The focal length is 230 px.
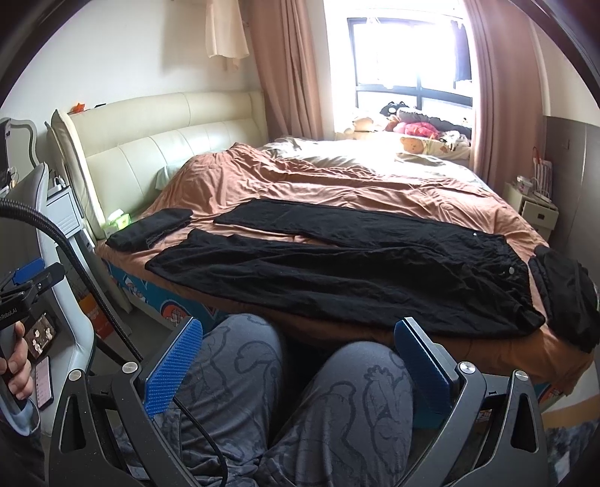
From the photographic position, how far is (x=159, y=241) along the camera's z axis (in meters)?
0.541

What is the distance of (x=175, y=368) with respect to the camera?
7.9 cm

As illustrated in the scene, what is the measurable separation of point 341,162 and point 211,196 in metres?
0.579

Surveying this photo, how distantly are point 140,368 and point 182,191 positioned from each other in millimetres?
841

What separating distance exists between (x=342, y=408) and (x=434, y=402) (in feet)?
0.615

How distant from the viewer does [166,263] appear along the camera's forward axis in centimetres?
45.3

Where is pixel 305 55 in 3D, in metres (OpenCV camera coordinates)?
(0.072, -1.552, 1.336)

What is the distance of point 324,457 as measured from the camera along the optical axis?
17.1 cm

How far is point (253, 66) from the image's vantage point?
1.560m

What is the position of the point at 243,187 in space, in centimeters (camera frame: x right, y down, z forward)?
(-18.7, -24.4, 80.9)

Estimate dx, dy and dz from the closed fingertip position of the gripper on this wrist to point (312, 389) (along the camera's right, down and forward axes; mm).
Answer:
(19, 124, 124)

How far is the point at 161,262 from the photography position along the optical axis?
0.459 metres

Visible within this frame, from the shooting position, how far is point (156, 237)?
1.747 ft

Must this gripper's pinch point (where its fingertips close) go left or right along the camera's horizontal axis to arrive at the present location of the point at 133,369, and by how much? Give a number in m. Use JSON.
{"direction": "left", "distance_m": 0.061}

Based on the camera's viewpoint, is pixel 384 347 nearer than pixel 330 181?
Yes

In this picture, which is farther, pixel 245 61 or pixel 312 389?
pixel 245 61

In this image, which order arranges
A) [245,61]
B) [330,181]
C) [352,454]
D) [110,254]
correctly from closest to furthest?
[352,454]
[110,254]
[330,181]
[245,61]

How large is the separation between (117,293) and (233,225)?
26.50 inches

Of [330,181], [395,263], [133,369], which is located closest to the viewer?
[133,369]

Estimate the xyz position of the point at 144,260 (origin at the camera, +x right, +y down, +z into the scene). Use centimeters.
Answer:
(-35.7, 1.1, 47.6)

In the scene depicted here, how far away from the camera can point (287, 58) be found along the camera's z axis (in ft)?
4.453

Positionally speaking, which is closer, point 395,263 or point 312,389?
point 312,389

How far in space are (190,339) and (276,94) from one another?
6.593ft

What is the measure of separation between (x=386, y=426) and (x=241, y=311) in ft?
0.927

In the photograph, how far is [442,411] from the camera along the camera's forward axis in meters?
0.058

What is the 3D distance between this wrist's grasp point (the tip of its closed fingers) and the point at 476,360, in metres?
0.314

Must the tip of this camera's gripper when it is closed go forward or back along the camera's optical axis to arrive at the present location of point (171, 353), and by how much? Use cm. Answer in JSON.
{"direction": "back", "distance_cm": 5.2}
